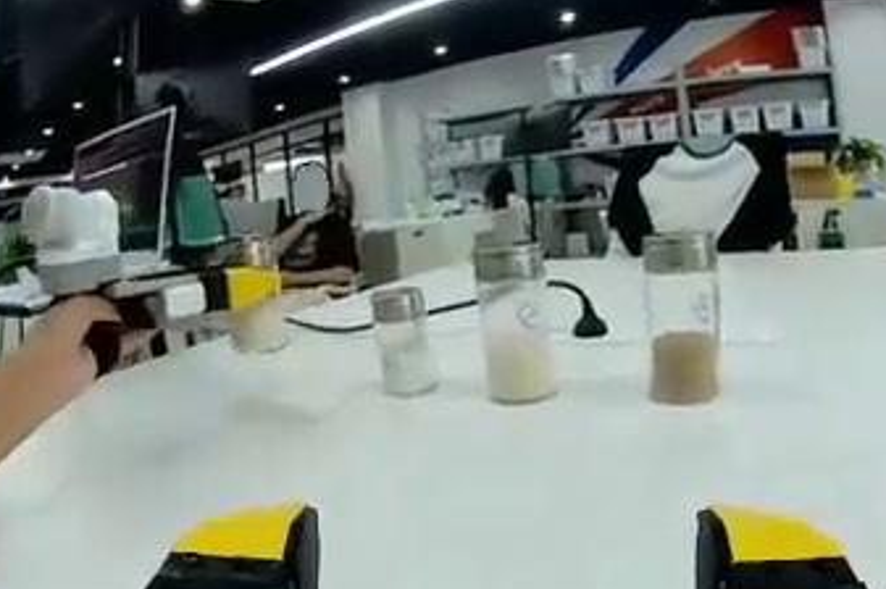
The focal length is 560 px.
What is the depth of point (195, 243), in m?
1.764
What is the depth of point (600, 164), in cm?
542.0
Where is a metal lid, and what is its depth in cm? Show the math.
Location: (684, 251)
Opposite edges: (645, 252), (716, 252)
Size in the image = 716 - 645 = 71 px
Actual size: about 5.1 cm
Distance from the camera = focal length * actual size / size in the image = 560 * 5.1 / 71 = 40.2 cm
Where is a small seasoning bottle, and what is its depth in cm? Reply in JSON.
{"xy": [398, 306], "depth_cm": 45.5}
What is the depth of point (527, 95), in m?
5.534
